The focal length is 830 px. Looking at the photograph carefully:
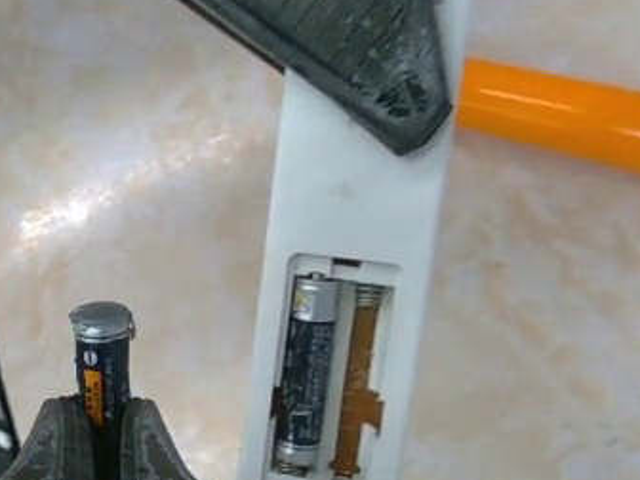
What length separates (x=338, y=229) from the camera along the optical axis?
179 mm

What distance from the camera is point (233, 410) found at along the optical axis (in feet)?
1.312

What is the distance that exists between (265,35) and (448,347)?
26.4 cm

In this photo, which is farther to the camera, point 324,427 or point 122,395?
point 324,427

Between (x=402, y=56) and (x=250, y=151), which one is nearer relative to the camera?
(x=402, y=56)

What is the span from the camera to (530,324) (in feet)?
1.328

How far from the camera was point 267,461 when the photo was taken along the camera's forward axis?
7.30 inches

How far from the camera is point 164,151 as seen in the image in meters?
0.436

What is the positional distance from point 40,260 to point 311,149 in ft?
0.941

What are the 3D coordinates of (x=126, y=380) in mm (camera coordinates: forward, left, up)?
(134, 32, -23)

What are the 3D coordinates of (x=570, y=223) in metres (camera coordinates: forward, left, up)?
(0.416, -0.112, 0.006)

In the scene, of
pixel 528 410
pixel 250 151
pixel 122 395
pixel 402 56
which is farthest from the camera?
pixel 250 151

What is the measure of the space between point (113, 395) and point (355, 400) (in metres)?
0.067

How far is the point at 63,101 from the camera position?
1.465 ft

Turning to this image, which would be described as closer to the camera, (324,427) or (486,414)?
(324,427)

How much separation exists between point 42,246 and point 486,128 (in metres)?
0.228

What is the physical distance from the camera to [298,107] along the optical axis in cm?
17.8

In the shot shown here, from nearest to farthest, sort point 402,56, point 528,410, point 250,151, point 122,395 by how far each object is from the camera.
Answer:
point 122,395, point 402,56, point 528,410, point 250,151

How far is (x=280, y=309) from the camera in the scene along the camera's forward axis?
0.181 metres

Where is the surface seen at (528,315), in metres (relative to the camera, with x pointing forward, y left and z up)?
(0.406, -0.092, -0.035)

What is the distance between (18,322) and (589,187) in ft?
0.943

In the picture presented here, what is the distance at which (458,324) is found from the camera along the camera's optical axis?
406 mm

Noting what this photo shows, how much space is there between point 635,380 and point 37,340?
0.283 meters
